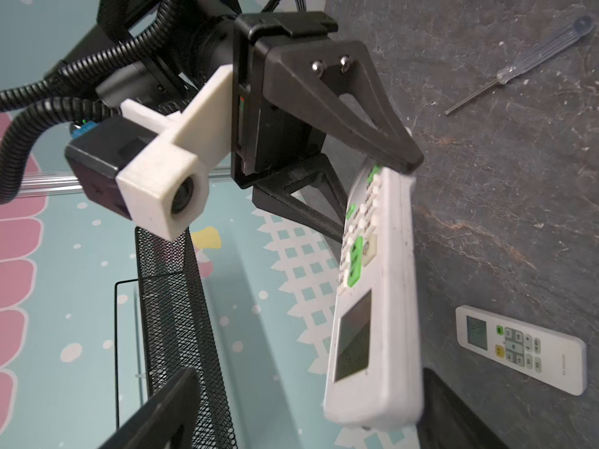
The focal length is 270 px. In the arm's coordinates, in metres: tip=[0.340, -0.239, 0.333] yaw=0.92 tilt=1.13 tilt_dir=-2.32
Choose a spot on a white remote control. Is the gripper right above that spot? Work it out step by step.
White remote control: at (547, 354)
Spot straight below the gripper: (339, 368)
Error right in the picture ≈ -0.022 m (measured parallel to the ground, though from here the point appears right of the landing spot)
Error up in the picture ≈ -0.140 m (measured parallel to the ground, though from here the point appears above the landing spot)
Picture right, in the arm's axes = (cos(yaw), sin(yaw)) = (cos(0.92), sin(0.92)) = (0.606, 0.796)
Picture up, in the arm's axes = (-sin(yaw), cos(yaw)) = (-0.796, 0.606)
Move = error right · picture right + error up · picture up = -0.022 · (0.606, 0.796) + (-0.140) · (-0.796, 0.606) = (0.098, -0.102) m
Target = tip + move = (0.340, -0.239) + (0.098, -0.102) = (0.438, -0.341) m
Length of the move = √(0.098² + (-0.102)²) = 0.141 m
Lined up (within 0.02 m)? 0.141 ≥ 0.02, so no
